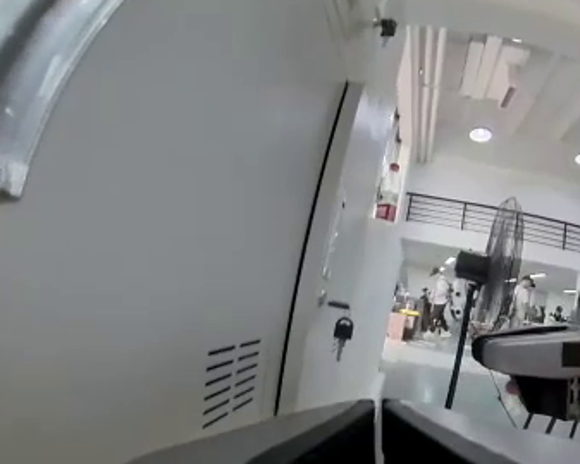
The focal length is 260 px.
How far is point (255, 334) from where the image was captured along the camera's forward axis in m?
0.223

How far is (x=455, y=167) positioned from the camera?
559.3cm

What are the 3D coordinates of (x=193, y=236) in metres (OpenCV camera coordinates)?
(-0.056, 0.002, 0.158)

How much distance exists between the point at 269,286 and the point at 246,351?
60 millimetres

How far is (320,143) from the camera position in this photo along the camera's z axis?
0.957 ft

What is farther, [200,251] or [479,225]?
[479,225]

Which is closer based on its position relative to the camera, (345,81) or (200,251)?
(200,251)

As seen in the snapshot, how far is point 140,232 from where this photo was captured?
128 millimetres

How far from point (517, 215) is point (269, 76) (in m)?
1.130

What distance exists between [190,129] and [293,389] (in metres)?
0.263

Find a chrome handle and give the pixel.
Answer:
(18, 55)

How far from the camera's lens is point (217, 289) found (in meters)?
0.179

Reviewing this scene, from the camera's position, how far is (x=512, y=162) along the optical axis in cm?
463.2

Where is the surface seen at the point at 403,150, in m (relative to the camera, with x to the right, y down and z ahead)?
(2.447, -1.937, 5.471)

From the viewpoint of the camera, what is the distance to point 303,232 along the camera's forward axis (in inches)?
11.34

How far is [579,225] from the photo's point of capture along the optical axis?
3.891 meters

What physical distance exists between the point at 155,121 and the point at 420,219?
6780mm

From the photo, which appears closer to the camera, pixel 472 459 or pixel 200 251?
pixel 472 459
